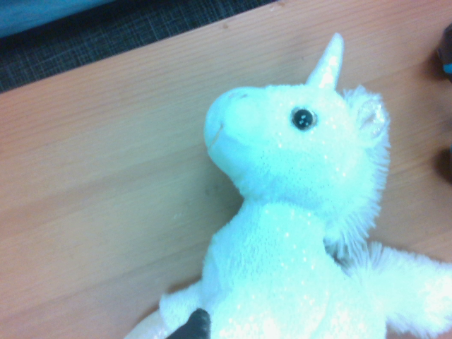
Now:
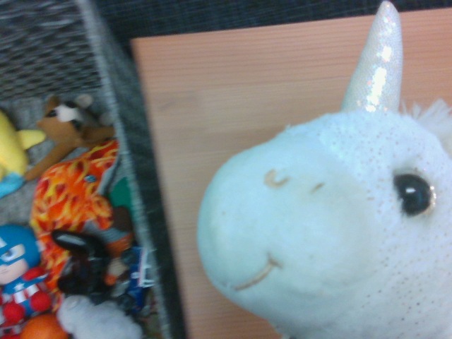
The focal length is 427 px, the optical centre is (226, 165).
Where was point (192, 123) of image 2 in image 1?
out of view
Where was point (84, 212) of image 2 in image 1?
out of view
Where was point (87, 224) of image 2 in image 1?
out of view
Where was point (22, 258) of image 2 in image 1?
out of view
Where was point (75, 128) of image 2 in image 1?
out of view
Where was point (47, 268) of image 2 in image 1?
out of view
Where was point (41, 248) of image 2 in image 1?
out of view
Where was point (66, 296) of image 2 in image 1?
out of view
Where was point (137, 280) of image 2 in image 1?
out of view
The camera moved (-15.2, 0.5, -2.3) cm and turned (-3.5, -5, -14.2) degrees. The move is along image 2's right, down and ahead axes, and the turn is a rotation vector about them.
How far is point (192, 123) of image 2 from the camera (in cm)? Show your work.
Same point in image 1: out of view, so can't triangulate
Depth by eye ≈ 28.7 cm
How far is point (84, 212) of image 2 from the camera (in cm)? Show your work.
Same point in image 1: out of view, so can't triangulate
Depth by eye ≈ 72.8 cm
